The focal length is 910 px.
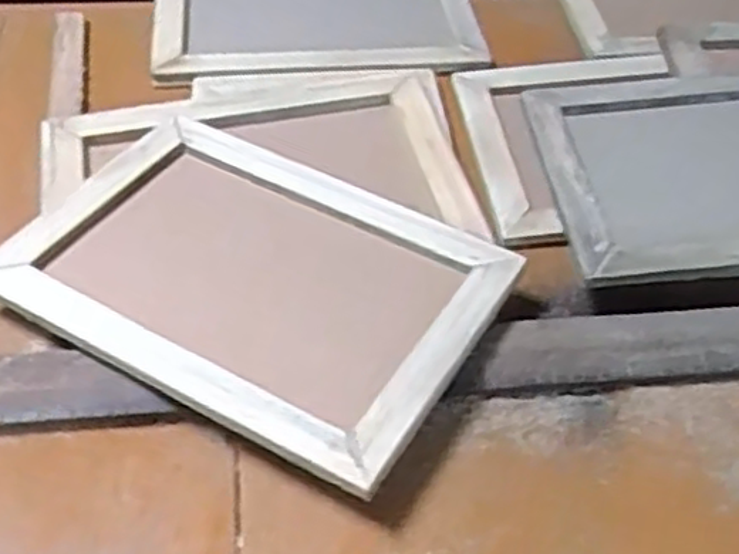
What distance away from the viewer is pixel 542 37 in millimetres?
868

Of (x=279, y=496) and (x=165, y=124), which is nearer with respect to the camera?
(x=279, y=496)

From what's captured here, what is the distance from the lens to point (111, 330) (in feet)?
1.810

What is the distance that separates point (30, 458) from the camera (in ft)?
1.747

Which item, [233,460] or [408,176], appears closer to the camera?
[233,460]

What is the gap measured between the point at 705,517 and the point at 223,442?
0.928 feet

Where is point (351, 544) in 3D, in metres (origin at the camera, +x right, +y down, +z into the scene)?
(-0.010, 0.147, 0.500)

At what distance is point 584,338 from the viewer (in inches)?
22.99

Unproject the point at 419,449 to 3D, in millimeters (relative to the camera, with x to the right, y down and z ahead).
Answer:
(30, 102, 538)

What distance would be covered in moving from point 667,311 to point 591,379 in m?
0.076

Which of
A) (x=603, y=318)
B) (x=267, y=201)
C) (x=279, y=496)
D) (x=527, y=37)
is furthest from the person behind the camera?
(x=527, y=37)

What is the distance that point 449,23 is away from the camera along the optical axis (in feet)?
2.820

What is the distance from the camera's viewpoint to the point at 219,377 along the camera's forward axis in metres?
0.527

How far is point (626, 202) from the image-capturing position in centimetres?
63.6

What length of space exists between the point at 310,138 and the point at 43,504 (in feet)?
1.116

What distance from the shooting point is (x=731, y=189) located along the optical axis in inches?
25.32

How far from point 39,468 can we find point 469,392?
25.6 centimetres

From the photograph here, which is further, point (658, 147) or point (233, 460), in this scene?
point (658, 147)

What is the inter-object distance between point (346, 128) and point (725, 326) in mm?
320

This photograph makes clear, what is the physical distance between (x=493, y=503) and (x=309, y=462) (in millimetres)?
111

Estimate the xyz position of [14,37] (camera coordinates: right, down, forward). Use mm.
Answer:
(-315, -213, 825)

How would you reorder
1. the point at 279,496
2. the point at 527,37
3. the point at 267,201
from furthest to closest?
the point at 527,37 → the point at 267,201 → the point at 279,496

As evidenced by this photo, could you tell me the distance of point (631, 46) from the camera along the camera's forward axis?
31.94 inches
